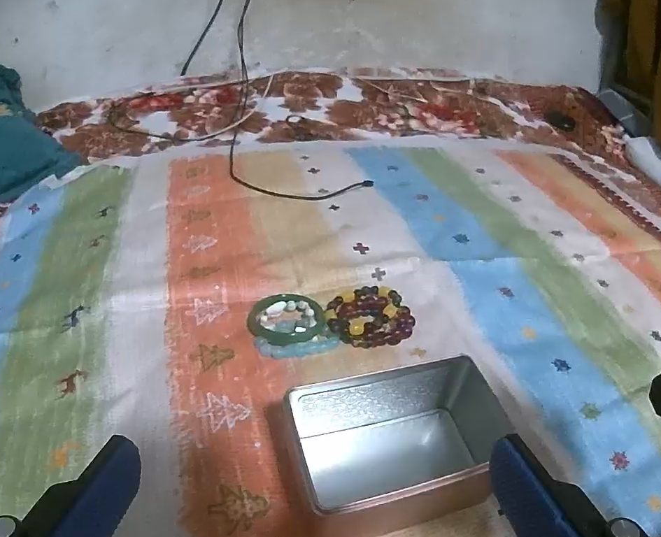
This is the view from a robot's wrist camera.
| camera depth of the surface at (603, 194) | 78.7 cm. |
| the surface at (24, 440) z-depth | 27.2 cm. |
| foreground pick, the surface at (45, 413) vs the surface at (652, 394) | The surface at (652, 394). |
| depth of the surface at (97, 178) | 65.3 cm. |
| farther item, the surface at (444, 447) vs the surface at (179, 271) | The surface at (179, 271). |
